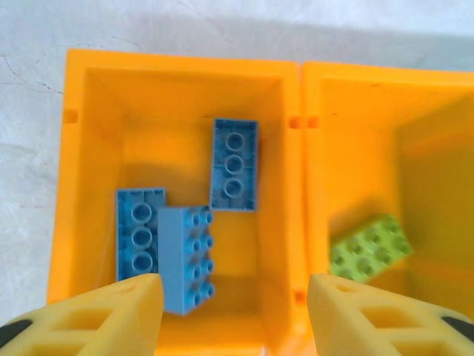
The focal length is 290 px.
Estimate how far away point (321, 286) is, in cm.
8.0
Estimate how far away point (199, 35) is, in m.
0.235
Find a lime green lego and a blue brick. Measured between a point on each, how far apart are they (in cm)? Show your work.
Lime green lego: at (366, 251), depth ≈ 20.5 cm
Blue brick: at (235, 136), depth ≈ 20.0 cm
Difference in the image plane ≈ 12.3 cm
Depth difference = 20.5 - 20.0 = 0.5 cm
Total distance = sqrt(difference in the image plane^2 + depth difference^2) = sqrt(12.3^2 + 0.5^2) = 12.3 cm
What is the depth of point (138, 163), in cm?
21.2
